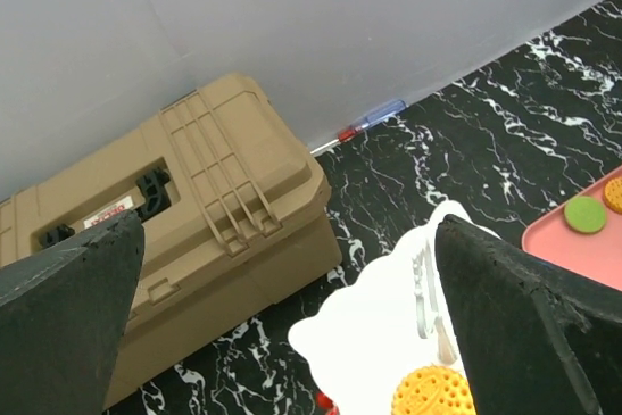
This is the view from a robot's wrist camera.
> Tell me whether the tan case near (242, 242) sits left of the fingers.
1: No 2: Yes
2
> Along the line the hand is pointing, how far ahead of the fingertips does the tan case lie?
1: 9 centimeters 2: 5 centimeters 3: 17 centimeters 4: 3 centimeters
3
